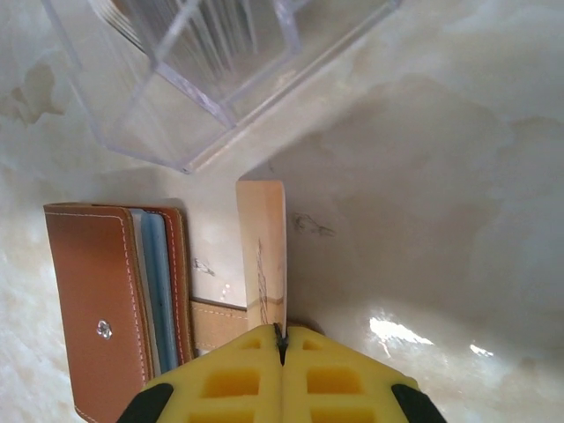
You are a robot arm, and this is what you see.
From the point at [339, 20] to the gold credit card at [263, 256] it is 3.0 inches.
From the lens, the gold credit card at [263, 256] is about 4.6 inches away.
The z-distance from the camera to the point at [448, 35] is 3.5 inches.
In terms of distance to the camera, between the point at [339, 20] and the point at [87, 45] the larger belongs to the point at [87, 45].
